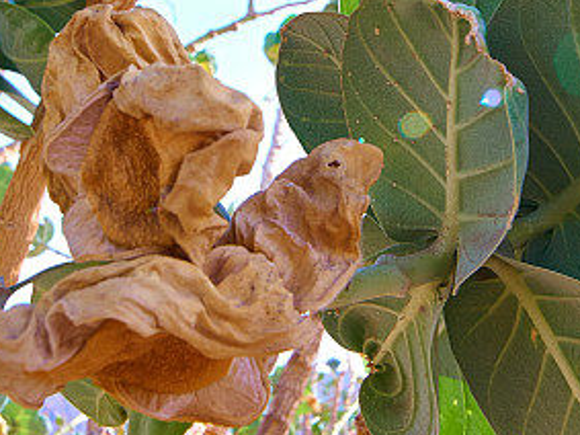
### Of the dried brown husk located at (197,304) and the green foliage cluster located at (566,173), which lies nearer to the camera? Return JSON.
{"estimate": "dried brown husk"}

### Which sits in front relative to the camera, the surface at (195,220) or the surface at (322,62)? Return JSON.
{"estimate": "surface at (195,220)"}

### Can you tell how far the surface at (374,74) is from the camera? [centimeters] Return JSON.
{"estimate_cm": 38.0}

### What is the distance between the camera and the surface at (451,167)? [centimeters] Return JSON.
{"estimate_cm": 36.4}

